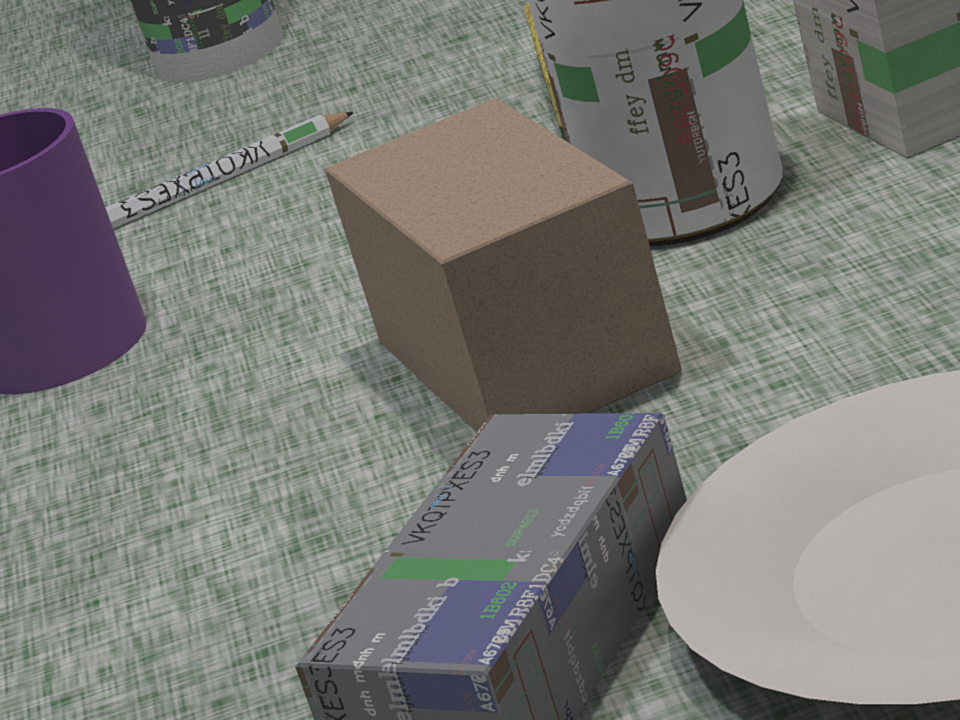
Prompt: Can you tell if the box located at column 507, row 577 is more than 90 cm away from the camera?
Response: nope

Prompt: Need the closer of the point at column 844, row 102 and the point at column 199, row 60 to the camera.
Response: the point at column 844, row 102

Prompt: ok so the point at column 404, row 305 and the pencil located at column 223, row 168, which one is further away from the camera in this shot
Response: the pencil located at column 223, row 168

Prompt: Depth of the point at column 654, row 129 from the viewer?
Response: 90.3 cm

